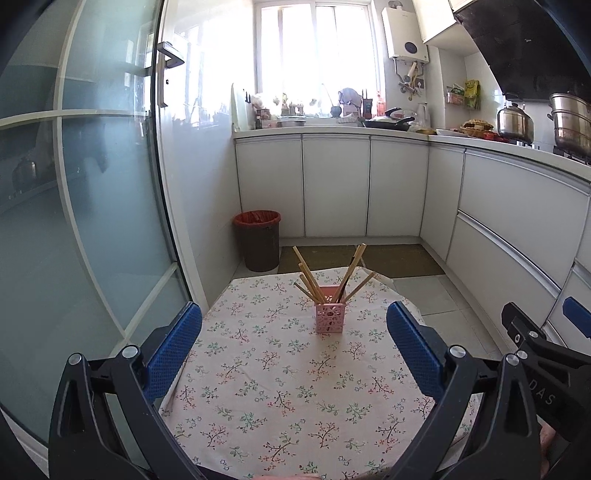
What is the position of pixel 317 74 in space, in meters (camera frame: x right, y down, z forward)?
(0.190, -1.425, 1.557)

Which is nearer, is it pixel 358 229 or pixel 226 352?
pixel 226 352

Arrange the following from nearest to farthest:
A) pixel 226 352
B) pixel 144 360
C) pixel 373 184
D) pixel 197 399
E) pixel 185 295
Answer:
pixel 144 360 → pixel 197 399 → pixel 226 352 → pixel 185 295 → pixel 373 184

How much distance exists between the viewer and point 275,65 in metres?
1.536

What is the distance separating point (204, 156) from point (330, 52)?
1.573 m

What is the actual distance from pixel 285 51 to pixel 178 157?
162.4 centimetres

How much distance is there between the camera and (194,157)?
0.785 m

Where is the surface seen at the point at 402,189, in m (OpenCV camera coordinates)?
(0.672, -0.324, 1.299)

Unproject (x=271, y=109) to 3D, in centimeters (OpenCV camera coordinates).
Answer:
(-19.6, -108.5, 164.5)

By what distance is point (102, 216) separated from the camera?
10.67 inches

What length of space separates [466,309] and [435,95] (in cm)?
157.9

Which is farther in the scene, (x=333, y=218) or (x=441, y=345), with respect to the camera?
(x=333, y=218)

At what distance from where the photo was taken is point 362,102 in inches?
57.19

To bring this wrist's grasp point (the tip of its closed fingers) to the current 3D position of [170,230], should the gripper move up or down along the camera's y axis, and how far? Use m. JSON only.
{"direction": "up", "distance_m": 0.059}

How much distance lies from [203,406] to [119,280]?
293 mm

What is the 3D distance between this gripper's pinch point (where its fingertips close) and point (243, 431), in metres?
0.367

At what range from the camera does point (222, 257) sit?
110.0 centimetres

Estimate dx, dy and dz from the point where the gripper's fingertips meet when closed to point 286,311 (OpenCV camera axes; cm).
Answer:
(-2.6, 16.1, 48.7)

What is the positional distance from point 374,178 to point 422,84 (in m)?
1.137

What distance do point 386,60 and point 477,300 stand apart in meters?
1.866

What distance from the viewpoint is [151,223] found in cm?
42.5

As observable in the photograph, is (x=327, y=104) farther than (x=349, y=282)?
Yes

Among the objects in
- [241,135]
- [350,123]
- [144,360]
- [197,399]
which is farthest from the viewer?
[350,123]

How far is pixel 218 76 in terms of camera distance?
894mm

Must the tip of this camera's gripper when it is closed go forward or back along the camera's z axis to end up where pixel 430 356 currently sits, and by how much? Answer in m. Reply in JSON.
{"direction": "back", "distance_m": 0.064}

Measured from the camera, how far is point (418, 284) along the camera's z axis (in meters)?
1.081

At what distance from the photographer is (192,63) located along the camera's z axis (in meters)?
0.630
